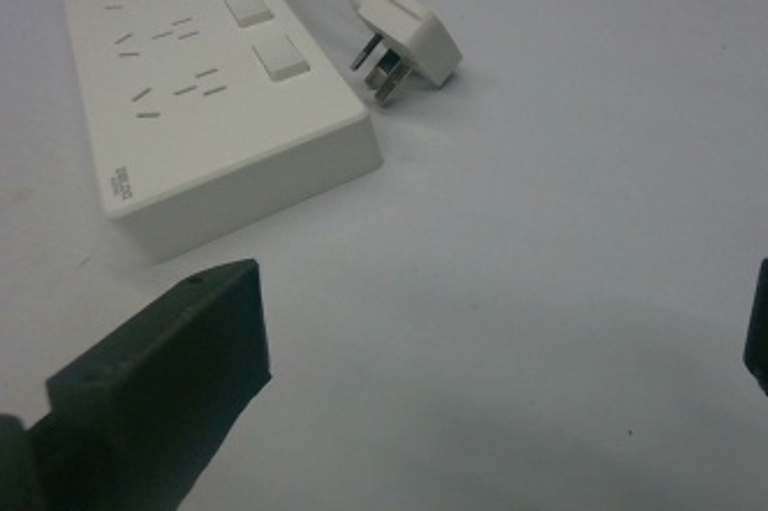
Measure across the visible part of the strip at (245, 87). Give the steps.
True size ≈ 8.8 cm
Opposite edges: (86, 119), (336, 69)
Apparent size = sqrt((336 - 86)^2 + (119 - 69)^2) = 255 px
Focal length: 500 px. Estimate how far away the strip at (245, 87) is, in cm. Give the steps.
Depth = focal length * true size / apparent size = 500 * 8.8 / 255 = 17.3 cm
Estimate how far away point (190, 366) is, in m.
0.069
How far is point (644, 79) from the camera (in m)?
0.210
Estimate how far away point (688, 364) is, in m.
0.135
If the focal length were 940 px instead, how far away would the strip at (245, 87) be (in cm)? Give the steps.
Depth = focal length * true size / apparent size = 940 * 8.8 / 255 = 32.4 cm
